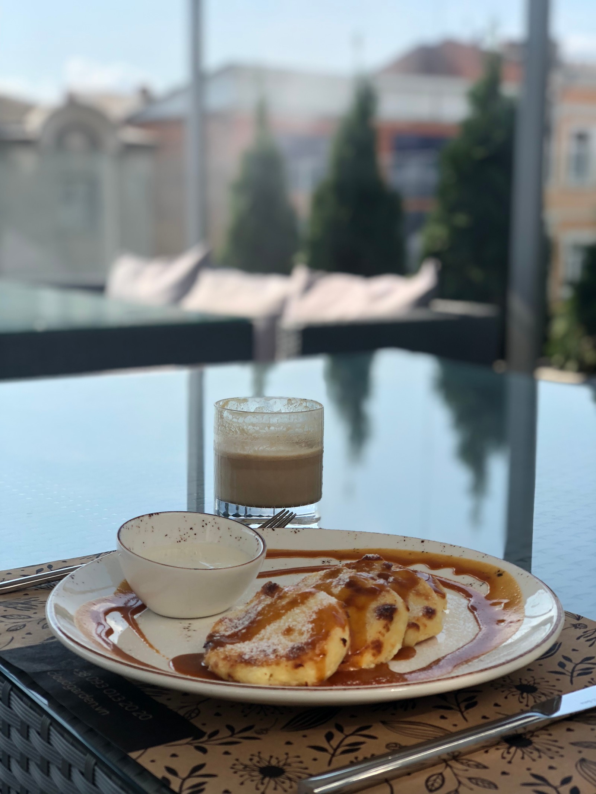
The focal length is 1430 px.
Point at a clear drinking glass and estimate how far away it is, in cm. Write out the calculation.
Location: (268, 457)
Endpoints: (266, 517), (268, 397)
Size in pixels = sqrt((268 - 266)^2 + (517 - 397)^2) = 120 px
True size ≈ 8.5 cm
Distance from the camera = focal length * true size / size in pixels = 1430 * 8.5 / 120 = 101.3 cm
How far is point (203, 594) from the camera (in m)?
0.81
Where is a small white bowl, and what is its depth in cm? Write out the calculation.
Location: (180, 580)
Endpoints: (119, 557), (259, 568)
Size in pixels = sqrt((259 - 119)^2 + (568 - 557)^2) = 140 px
True size ≈ 7.9 cm
Distance from the camera = focal length * true size / size in pixels = 1430 * 7.9 / 140 = 80.7 cm
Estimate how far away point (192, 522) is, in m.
0.86
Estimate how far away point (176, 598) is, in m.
0.81
